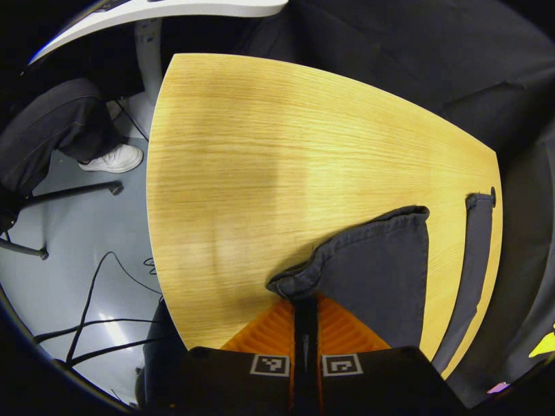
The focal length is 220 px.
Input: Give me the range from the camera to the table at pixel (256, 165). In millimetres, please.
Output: Measured from the camera, the table at pixel (256, 165) is 124 mm away.
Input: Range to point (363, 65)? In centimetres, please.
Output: Point (363, 65) is at a depth of 51.0 cm.
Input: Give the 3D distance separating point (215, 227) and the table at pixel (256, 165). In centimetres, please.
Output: A straight line from point (215, 227) to the table at pixel (256, 165) would be 4.7 cm long.
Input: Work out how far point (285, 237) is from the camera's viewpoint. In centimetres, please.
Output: Point (285, 237) appears at a camera distance of 13.2 cm.
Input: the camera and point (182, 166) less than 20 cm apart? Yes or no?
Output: Yes.
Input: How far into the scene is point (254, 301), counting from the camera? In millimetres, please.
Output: In this image, the depth of point (254, 301) is roughly 127 mm.
